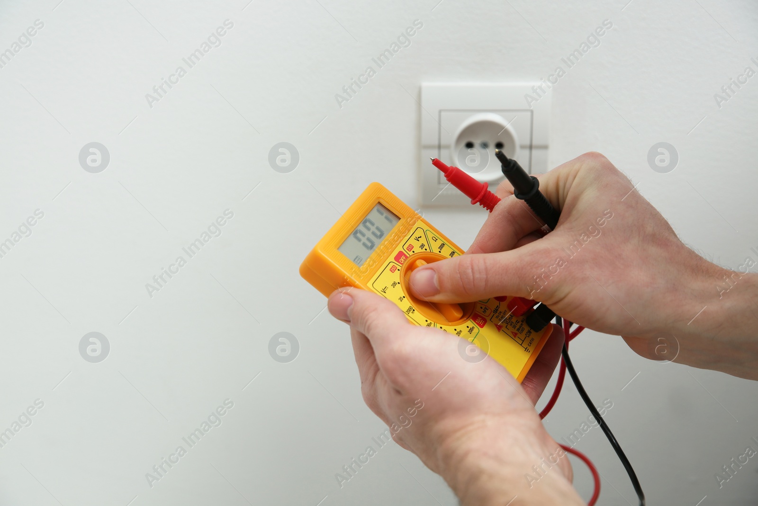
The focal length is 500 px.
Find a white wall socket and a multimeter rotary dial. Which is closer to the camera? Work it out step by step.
White wall socket: pixel (480, 134), depth ~ 29.6 cm
Multimeter rotary dial: pixel (433, 307), depth ~ 25.3 cm
Compare the depths: 25.3 < 29.6
Closer: multimeter rotary dial
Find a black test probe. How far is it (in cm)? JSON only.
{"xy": [540, 210], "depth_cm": 24.5}
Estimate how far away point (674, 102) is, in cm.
30.1
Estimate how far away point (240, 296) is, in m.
0.31
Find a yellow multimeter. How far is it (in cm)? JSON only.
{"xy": [389, 269], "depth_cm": 25.2}
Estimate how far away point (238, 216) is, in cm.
30.4
